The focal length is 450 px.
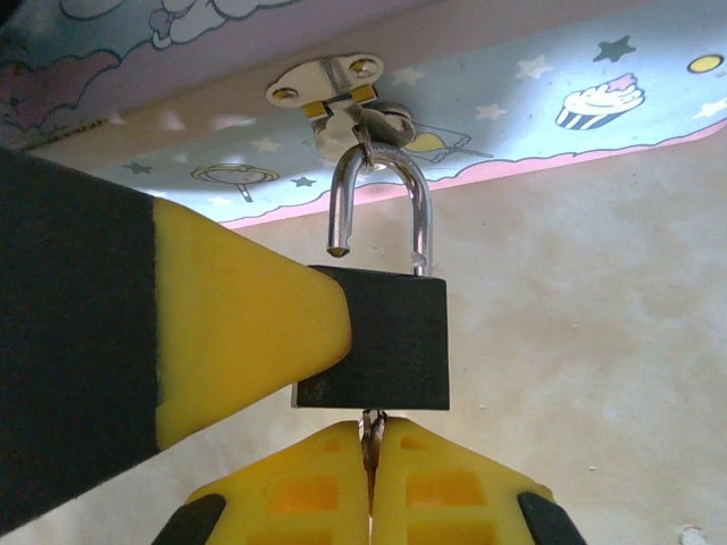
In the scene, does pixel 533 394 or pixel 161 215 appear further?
pixel 533 394

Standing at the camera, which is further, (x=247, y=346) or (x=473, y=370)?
(x=473, y=370)

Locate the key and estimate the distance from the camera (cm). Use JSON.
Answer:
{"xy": [372, 429], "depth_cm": 8.5}

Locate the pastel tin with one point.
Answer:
(545,102)

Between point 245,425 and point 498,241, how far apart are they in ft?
0.329

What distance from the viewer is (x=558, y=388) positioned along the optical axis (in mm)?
114

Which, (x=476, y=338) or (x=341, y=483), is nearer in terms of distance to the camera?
(x=341, y=483)

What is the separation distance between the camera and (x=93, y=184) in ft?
0.187

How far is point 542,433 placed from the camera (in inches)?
4.45

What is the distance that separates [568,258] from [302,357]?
0.080 meters

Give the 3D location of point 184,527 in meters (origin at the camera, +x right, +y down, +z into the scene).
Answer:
(-0.023, 0.033, 0.056)

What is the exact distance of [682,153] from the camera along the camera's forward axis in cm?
11.2

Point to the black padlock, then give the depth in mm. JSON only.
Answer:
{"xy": [392, 341], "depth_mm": 88}

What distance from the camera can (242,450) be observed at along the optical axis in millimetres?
146

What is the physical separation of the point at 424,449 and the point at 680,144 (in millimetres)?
102

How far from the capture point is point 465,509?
2.37 inches

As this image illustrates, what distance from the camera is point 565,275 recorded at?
11.8 centimetres

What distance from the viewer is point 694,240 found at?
108mm

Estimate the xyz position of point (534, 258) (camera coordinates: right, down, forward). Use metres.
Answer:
(0.046, -0.004, 0.122)

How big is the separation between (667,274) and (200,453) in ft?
0.498
